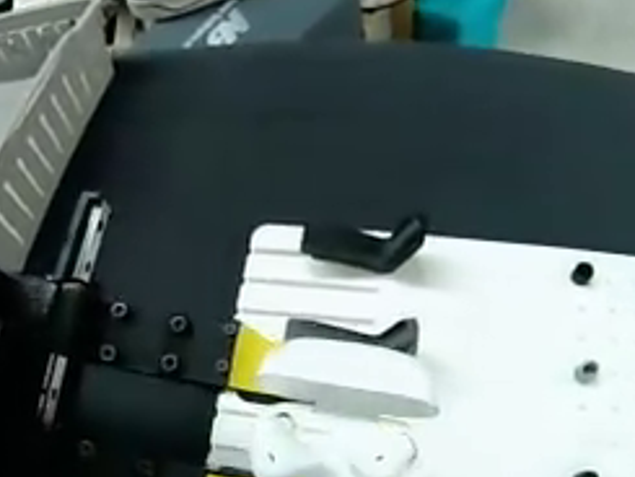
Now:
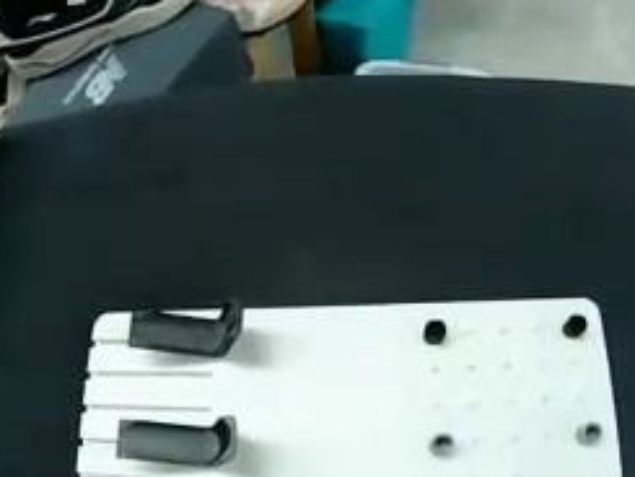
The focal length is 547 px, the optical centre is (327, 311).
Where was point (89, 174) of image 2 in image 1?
[242, 101]
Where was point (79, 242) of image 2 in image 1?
[232, 160]
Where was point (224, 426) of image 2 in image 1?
[406, 327]
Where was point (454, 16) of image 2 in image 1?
[539, 22]
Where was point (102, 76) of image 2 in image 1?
[224, 26]
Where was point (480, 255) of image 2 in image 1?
[616, 216]
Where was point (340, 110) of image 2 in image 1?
[481, 75]
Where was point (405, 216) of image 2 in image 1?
[552, 174]
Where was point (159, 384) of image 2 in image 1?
[321, 295]
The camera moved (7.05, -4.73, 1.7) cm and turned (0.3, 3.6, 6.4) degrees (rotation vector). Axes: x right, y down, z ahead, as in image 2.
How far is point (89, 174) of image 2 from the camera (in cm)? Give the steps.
In image 1: (242, 101)
Lens distortion: too large to triangulate
Depth by eye ≈ 37.3 cm
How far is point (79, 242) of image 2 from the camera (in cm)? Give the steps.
In image 1: (232, 160)
Lens distortion: too large to triangulate
Depth by eye ≈ 34.9 cm
